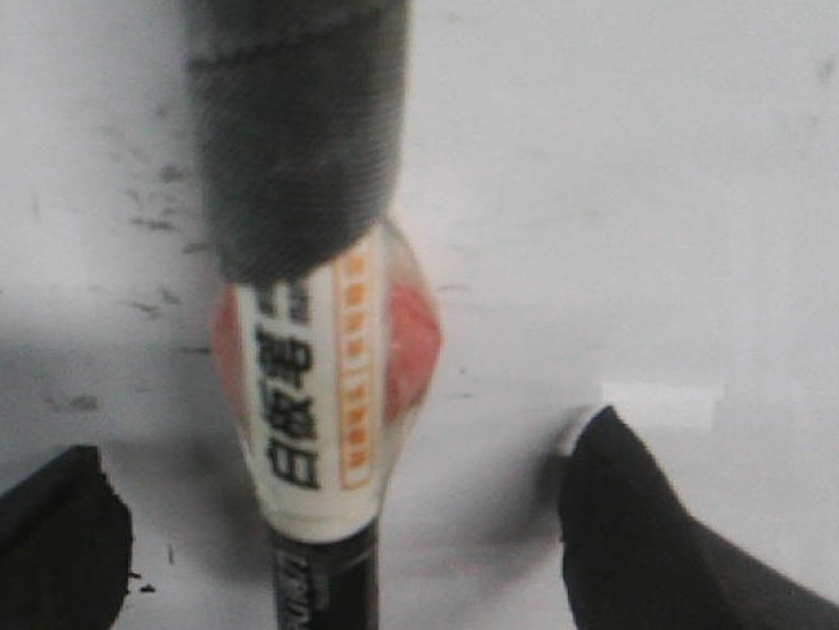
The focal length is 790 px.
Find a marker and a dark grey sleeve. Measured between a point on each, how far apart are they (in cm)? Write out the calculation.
Marker: pixel (328, 353), depth ≈ 8.4 cm
Dark grey sleeve: pixel (296, 67), depth ≈ 7.2 cm
Offset in the image plane ≈ 2.6 cm
Depth offset = 8.4 - 7.2 = 1.2 cm
Straight-line distance = √(offset in the image plane² + depth offset²) = √(2.6² + 1.2²) = 2.9 cm
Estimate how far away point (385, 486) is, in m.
0.101
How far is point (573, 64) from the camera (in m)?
0.092
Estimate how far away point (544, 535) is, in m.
0.137
